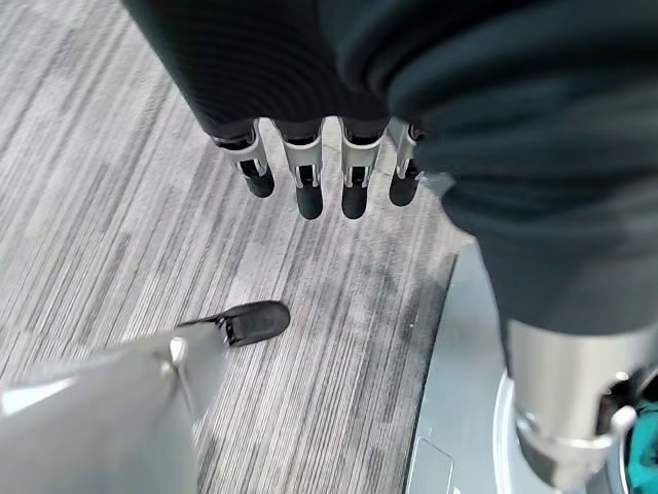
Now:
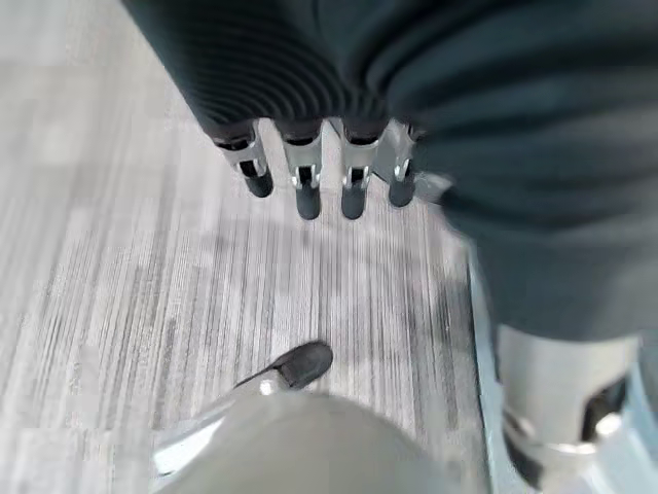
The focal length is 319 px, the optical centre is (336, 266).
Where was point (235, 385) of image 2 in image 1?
[179, 323]
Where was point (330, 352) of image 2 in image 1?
[288, 317]
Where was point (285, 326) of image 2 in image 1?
[249, 278]
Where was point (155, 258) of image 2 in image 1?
[125, 162]
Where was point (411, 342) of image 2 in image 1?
[372, 329]
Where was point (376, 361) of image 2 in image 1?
[332, 339]
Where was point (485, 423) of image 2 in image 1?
[419, 424]
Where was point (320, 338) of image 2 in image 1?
[282, 300]
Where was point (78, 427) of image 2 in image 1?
out of view
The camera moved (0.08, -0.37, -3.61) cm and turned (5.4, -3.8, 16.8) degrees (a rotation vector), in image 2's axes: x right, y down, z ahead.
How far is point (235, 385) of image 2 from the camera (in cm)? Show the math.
Same point in image 1: (179, 323)
Lens distortion: small
Corrected for the turn = (179, 323) rotated by (-5.4, 3.8, -16.8) degrees = (228, 393)
Parallax in y = 393 - 385 = 8 px, too small to triangulate
Depth: about 49.2 cm
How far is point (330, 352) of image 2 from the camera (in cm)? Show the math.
Same point in image 1: (288, 317)
Lens distortion: small
Corrected for the turn = (288, 317) rotated by (-5.4, 3.8, -16.8) degrees = (330, 356)
Parallax in y = 356 - 352 = 4 px, too small to triangulate
Depth: about 52.4 cm
